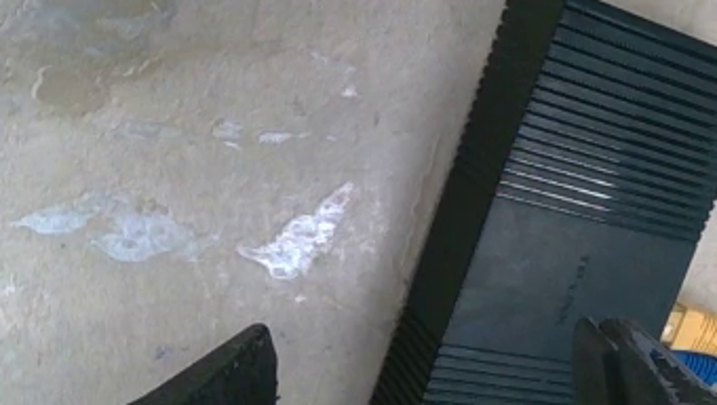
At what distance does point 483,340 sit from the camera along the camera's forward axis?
22.2cm

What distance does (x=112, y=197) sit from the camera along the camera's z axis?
0.697ft

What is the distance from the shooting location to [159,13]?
0.202 metres

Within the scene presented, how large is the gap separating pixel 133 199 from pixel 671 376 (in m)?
0.136

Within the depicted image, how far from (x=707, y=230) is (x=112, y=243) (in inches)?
6.65

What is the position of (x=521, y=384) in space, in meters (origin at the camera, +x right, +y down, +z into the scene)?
(0.042, 0.047, 0.229)

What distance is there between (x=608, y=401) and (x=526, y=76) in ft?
0.321

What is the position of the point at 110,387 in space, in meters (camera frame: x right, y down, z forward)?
(-0.058, 0.044, 0.227)

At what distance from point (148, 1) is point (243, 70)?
0.082 feet

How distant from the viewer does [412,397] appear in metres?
0.227

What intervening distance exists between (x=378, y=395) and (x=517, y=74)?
92mm

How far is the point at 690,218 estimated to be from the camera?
229 millimetres

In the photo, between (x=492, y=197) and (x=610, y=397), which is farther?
(x=492, y=197)

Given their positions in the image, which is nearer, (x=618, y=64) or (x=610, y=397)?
(x=610, y=397)

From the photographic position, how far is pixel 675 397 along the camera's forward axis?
0.107m

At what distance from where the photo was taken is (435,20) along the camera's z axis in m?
0.220

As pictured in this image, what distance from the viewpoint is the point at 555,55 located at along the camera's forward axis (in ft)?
0.662

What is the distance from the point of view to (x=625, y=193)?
0.724ft

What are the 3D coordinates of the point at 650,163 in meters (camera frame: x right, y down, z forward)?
(0.074, -0.010, 0.220)

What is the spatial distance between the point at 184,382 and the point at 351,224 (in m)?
0.116

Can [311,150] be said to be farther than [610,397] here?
Yes
